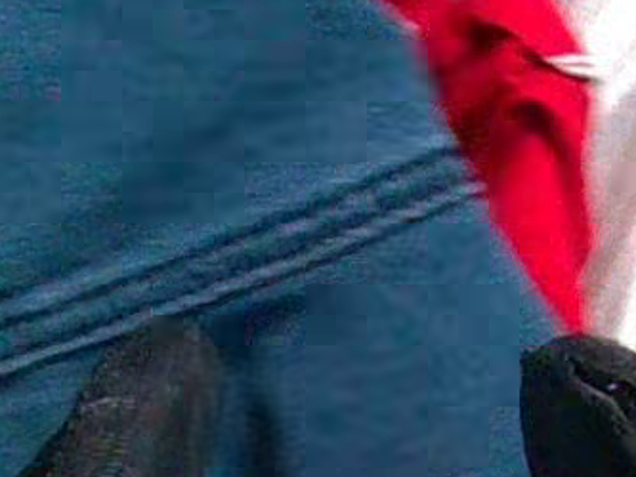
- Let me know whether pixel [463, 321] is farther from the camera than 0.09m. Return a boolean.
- true
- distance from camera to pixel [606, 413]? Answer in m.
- 0.078m or so.
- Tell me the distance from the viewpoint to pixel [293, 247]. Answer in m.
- Depth: 0.126m.
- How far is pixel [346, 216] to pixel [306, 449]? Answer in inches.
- Around 1.6in.
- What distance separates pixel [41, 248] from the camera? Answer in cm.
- Close to 12.2cm.
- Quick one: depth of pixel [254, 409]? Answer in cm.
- I'd say 13.2cm.
